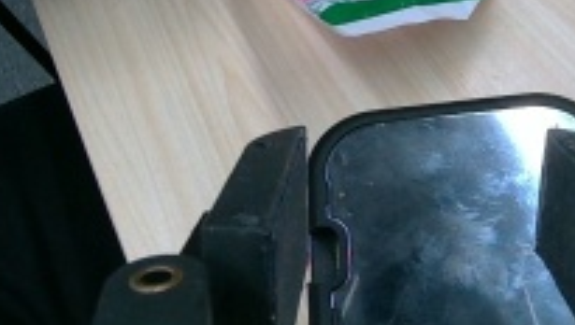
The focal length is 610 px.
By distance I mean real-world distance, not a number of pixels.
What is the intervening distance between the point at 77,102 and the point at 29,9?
1053mm

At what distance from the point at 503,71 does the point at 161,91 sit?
0.495 feet

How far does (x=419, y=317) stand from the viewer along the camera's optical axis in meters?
0.129

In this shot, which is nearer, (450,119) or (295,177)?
(295,177)

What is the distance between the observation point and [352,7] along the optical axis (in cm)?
23.2

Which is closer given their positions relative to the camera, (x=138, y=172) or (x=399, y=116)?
(x=399, y=116)

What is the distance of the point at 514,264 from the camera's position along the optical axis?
0.130 m

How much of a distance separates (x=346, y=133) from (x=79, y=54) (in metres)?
0.190

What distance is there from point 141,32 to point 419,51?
0.133 metres

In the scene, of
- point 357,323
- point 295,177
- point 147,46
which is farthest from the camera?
point 147,46

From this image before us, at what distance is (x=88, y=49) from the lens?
0.302 meters

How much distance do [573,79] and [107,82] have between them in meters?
0.206

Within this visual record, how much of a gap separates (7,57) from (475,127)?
1199 millimetres

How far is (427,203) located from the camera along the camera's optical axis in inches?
5.55

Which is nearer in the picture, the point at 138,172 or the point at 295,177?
the point at 295,177

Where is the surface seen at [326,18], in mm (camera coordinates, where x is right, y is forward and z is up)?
(16, 231, 55)

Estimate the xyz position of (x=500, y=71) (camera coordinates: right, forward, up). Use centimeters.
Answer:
(9.2, 25.0, 3.9)

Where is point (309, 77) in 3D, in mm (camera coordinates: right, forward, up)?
(11, 268, 38)

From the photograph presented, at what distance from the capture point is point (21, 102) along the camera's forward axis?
16.80 inches

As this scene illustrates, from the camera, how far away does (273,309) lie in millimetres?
77

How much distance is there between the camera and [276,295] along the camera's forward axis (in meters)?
0.077

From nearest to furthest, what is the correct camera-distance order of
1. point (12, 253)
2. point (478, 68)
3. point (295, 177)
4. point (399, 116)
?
1. point (295, 177)
2. point (399, 116)
3. point (478, 68)
4. point (12, 253)

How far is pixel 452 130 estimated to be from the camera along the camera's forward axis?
0.148 m
